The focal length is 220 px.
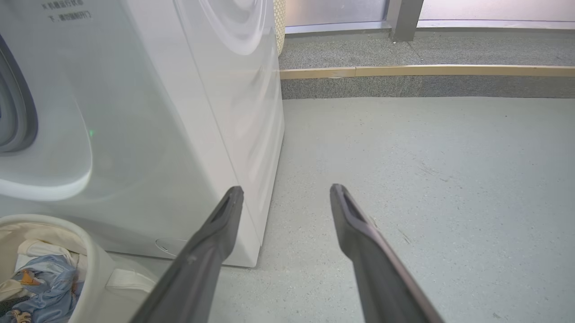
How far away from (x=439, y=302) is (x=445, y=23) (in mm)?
1010

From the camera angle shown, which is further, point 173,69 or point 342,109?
point 342,109

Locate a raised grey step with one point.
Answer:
[404, 85]

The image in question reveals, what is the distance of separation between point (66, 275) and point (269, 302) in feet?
0.996

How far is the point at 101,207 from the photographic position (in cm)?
28.3

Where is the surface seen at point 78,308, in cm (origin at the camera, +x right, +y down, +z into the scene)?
(-21.8, 15.6, 21.9)

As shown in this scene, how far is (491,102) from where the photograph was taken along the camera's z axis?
74.6cm

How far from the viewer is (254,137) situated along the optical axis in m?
0.374

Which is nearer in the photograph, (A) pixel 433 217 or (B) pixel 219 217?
(B) pixel 219 217

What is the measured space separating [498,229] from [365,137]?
0.376m

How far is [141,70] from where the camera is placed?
0.454 ft

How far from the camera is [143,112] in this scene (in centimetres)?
16.1

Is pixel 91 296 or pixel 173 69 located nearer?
pixel 173 69

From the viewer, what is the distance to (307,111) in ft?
2.625

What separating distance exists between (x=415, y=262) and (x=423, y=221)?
9.8cm

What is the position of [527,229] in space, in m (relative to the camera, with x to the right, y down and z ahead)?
(0.504, 0.143, 0.436)

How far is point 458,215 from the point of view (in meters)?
0.475

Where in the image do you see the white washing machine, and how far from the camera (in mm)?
(179,112), 168 mm

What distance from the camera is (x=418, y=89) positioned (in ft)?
2.552
